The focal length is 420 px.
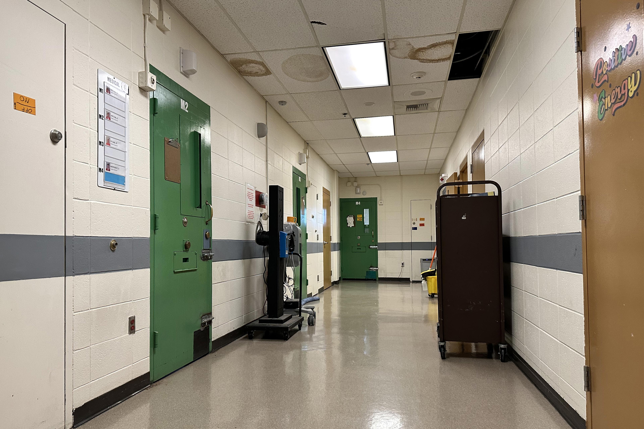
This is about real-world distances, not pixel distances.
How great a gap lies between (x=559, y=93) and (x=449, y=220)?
1.45 metres

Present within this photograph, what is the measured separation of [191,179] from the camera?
356 cm

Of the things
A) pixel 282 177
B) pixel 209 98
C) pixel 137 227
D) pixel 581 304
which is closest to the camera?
pixel 581 304

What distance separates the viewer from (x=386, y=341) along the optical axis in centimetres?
424

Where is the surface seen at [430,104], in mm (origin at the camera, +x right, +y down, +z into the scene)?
(1494, -1512, 5703)

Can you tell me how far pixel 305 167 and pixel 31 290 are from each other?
19.5ft

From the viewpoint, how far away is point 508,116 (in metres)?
3.65

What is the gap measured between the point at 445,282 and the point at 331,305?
358 cm

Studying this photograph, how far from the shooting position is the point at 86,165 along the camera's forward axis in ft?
7.80

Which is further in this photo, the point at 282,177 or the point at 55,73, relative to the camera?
the point at 282,177

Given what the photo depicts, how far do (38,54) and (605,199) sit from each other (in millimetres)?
2789

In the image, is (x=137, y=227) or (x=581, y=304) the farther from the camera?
(x=137, y=227)

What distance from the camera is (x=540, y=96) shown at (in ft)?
9.07

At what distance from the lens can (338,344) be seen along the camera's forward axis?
4113 mm

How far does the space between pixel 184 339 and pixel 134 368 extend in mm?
623

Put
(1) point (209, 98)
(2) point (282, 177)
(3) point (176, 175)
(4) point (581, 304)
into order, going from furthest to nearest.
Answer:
(2) point (282, 177) > (1) point (209, 98) > (3) point (176, 175) > (4) point (581, 304)

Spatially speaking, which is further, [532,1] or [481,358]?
[481,358]

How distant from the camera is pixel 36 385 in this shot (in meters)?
2.02

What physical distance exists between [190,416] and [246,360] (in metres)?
1.22

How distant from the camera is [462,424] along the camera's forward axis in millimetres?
2256

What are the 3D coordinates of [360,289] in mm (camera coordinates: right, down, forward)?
(858, 1684, 9312)

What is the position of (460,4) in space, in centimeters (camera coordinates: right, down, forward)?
(110, -167, 330)

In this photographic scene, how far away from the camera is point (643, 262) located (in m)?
1.54
